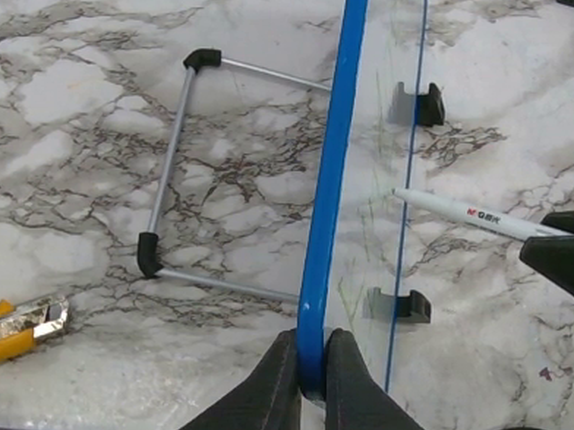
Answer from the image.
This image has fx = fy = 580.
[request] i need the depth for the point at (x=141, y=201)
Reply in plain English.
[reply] Seen from the camera, the point at (x=141, y=201) lies at a depth of 351 millimeters.
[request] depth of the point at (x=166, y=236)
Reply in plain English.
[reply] In camera coordinates, the point at (x=166, y=236) has a depth of 345 millimeters.
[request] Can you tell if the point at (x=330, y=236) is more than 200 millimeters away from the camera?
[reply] no
